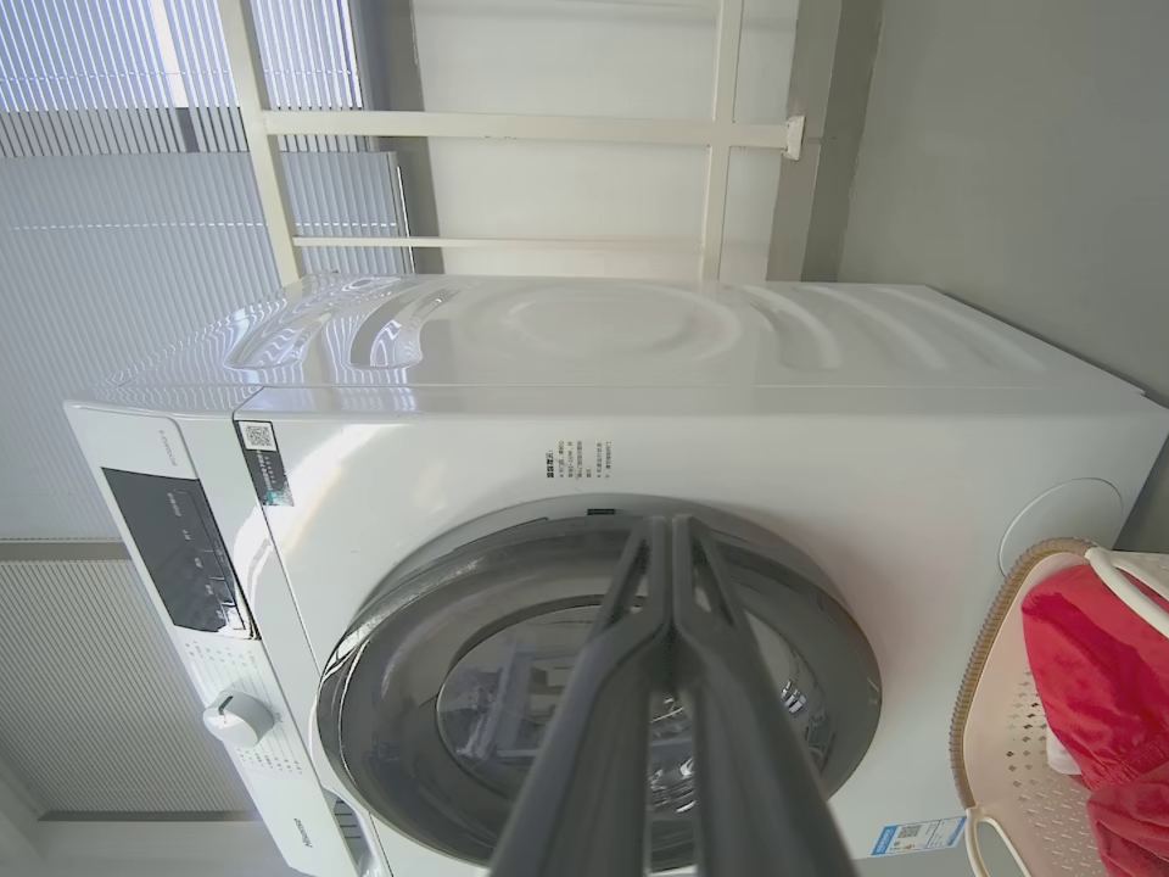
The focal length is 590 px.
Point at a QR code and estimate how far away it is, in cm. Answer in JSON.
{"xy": [255, 430], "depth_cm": 38.6}
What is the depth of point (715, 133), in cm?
105.7
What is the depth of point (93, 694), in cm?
154.4
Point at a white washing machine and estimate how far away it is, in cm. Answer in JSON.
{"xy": [385, 461], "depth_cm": 40.8}
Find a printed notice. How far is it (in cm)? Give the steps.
Pixel: (580, 461)
Opposite edges: (544, 459), (613, 459)
Size in pixels = 613 - 544 = 69 px
Actual size ≈ 4.7 cm
Depth = focal length · actual size / size in pixels = 590 · 4.7 / 69 = 40.2 cm
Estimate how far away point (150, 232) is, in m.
1.092
